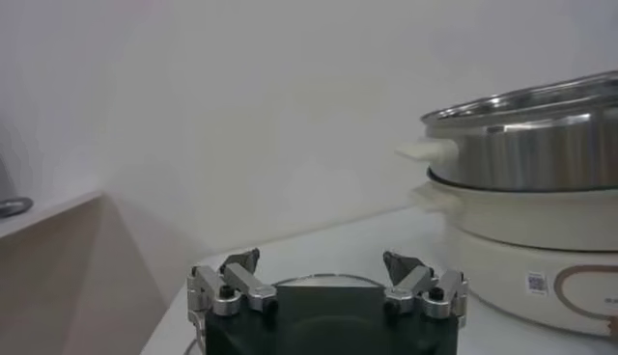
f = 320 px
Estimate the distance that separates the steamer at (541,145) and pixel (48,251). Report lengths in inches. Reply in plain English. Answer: I'd say 36.9 inches.
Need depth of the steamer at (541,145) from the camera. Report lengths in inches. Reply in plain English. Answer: Looks like 10.5 inches.
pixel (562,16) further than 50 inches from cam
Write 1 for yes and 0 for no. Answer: 0
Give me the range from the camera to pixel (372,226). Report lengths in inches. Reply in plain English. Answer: About 26.2 inches.
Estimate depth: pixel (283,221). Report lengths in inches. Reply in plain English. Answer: It's roughly 28.6 inches from the lens.
